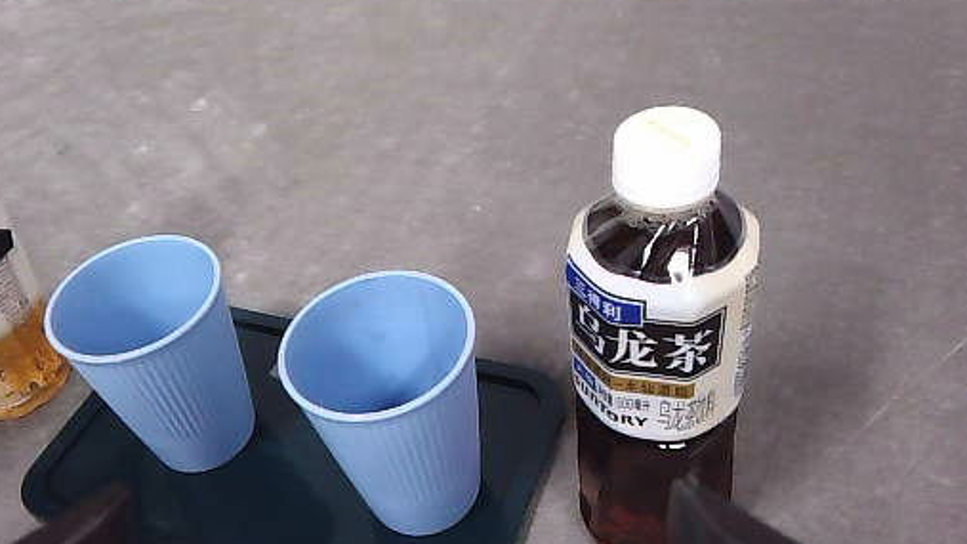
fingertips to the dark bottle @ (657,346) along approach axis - 15cm
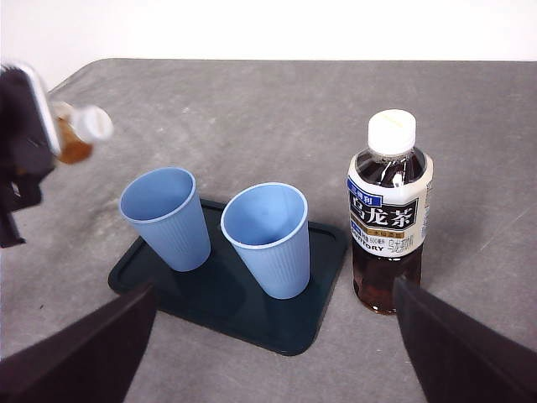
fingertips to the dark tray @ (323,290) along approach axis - 23cm
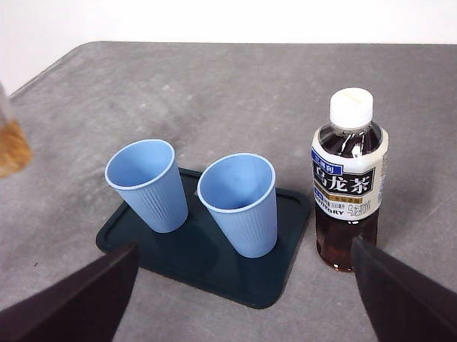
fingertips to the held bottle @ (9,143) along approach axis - 22cm
